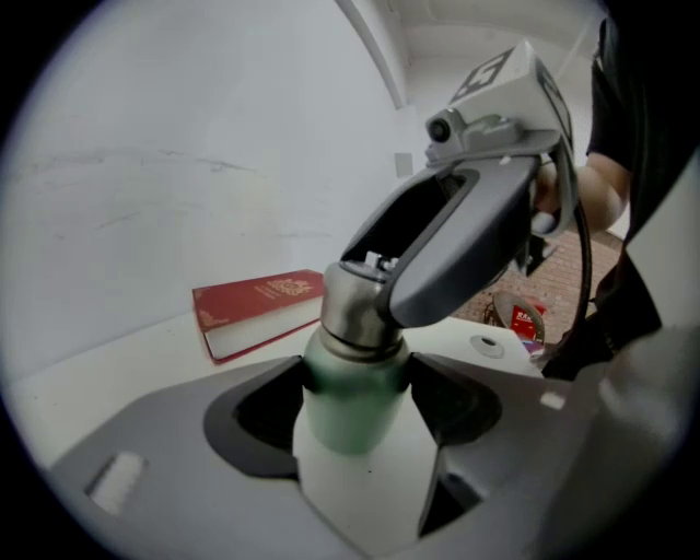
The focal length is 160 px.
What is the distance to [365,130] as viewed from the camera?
0.697 meters

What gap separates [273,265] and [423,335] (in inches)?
15.41

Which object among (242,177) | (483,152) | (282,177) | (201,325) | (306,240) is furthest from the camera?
(306,240)

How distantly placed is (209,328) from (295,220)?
389mm

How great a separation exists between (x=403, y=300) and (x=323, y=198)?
1.924 feet

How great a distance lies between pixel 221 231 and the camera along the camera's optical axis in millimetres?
277

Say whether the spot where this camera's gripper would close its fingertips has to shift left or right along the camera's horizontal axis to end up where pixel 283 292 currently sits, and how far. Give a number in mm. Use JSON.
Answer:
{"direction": "left", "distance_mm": 127}

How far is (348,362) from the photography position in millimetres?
86

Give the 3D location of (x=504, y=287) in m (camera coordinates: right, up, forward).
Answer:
(1.527, -0.084, 1.299)

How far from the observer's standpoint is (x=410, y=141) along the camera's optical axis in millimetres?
1172

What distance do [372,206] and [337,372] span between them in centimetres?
101.3

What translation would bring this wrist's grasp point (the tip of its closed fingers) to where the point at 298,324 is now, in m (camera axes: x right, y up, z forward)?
(-0.096, -0.021, 0.146)

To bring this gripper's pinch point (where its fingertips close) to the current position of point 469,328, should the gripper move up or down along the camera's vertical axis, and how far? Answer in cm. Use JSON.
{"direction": "down", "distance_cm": 4.6}

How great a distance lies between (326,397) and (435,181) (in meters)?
0.163

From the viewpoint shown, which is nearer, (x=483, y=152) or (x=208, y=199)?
(x=483, y=152)

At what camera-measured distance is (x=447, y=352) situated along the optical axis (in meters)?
0.215

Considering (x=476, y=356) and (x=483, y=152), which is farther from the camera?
(x=476, y=356)

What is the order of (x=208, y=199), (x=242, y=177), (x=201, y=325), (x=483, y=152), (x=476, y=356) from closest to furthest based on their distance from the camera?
1. (x=483, y=152)
2. (x=201, y=325)
3. (x=476, y=356)
4. (x=208, y=199)
5. (x=242, y=177)

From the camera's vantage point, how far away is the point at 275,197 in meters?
0.374

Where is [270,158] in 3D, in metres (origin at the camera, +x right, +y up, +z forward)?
(-0.199, 0.297, 0.327)

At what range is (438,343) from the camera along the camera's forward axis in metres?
0.237

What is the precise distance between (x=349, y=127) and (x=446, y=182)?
0.767 metres

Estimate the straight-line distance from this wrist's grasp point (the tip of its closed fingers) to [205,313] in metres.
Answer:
0.205

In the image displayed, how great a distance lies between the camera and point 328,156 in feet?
1.680

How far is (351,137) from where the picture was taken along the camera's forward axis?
60.3 centimetres

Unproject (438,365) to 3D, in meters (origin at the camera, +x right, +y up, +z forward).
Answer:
(0.051, -0.052, 0.085)

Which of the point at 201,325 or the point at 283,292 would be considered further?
the point at 283,292
